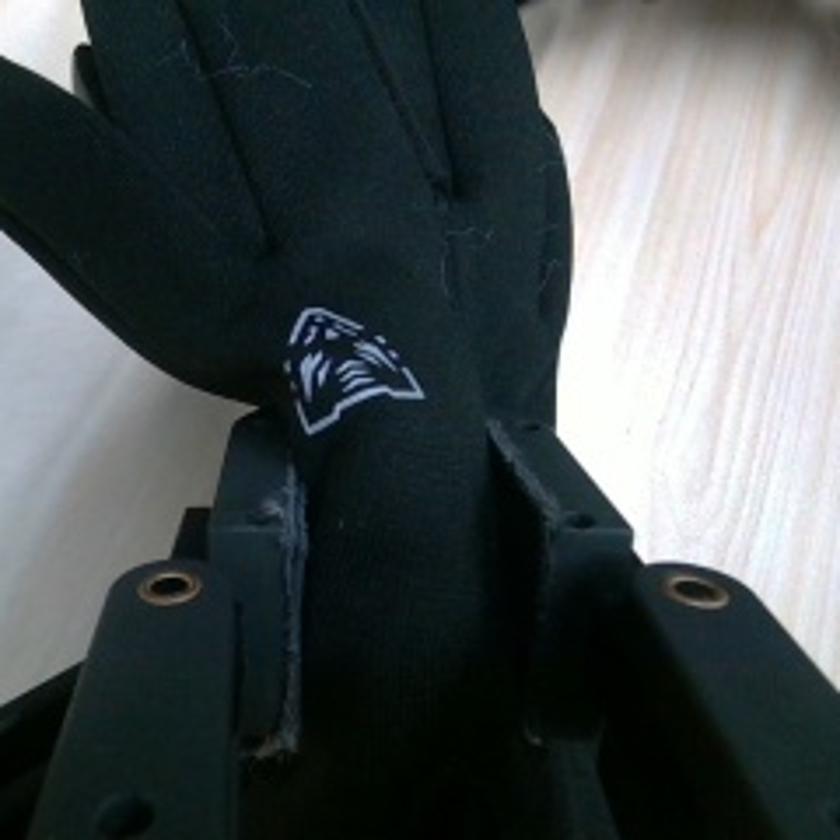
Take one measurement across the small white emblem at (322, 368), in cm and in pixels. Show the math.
Actual span ≈ 1.3 cm
Endpoints: (287, 381), (386, 346)
Span in pixels = √((386 − 287)² + (381 − 346)²) = 105 px
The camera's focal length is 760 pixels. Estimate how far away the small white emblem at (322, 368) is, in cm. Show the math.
Depth = focal length × actual span ÷ span in pixels = 760 × 1.3 ÷ 105 = 9.4 cm
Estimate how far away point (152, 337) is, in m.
0.10
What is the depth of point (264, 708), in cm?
7.7
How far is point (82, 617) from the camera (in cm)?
16.8
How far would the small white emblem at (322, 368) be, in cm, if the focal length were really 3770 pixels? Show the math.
Depth = focal length × actual span ÷ span in pixels = 3770 × 1.3 ÷ 105 = 46.7 cm
